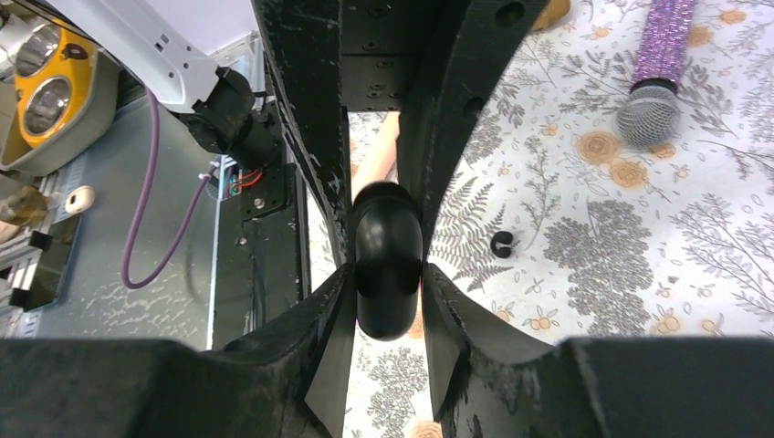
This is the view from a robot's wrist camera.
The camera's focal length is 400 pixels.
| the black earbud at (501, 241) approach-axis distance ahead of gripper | 15 centimetres |
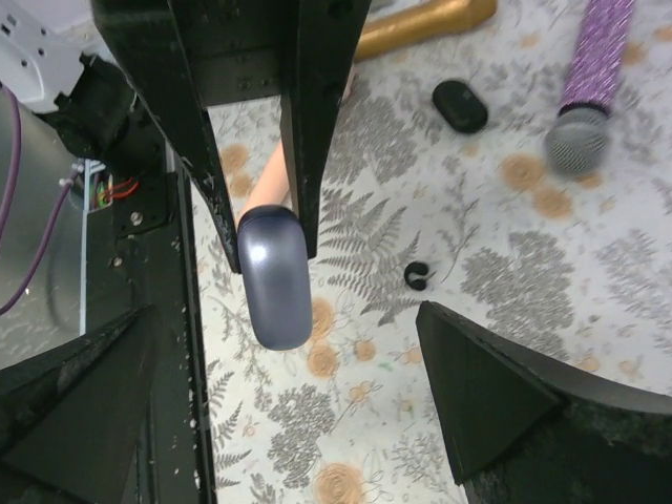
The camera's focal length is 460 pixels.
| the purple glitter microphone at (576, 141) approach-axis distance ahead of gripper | 23 centimetres |
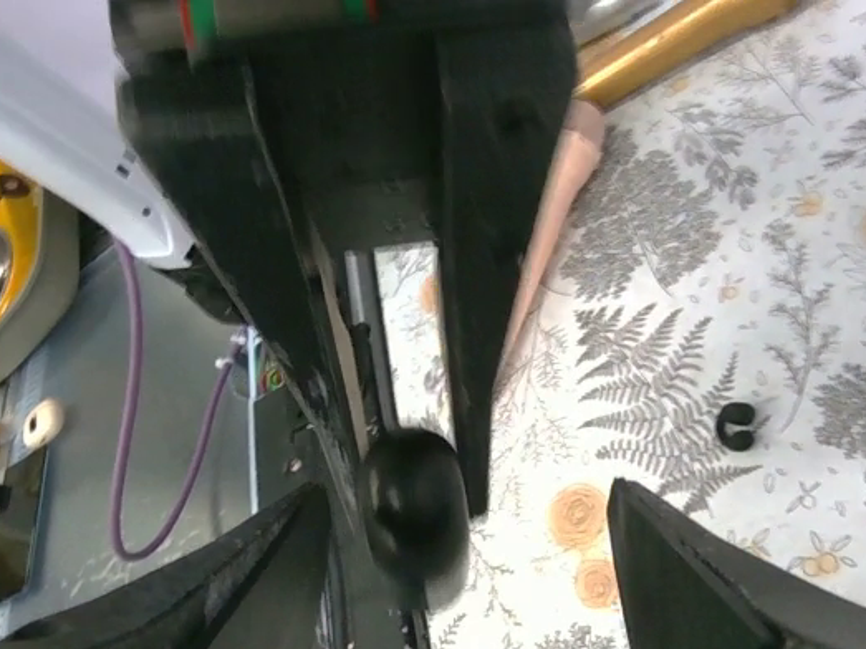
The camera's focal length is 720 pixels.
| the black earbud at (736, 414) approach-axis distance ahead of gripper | 16 centimetres |
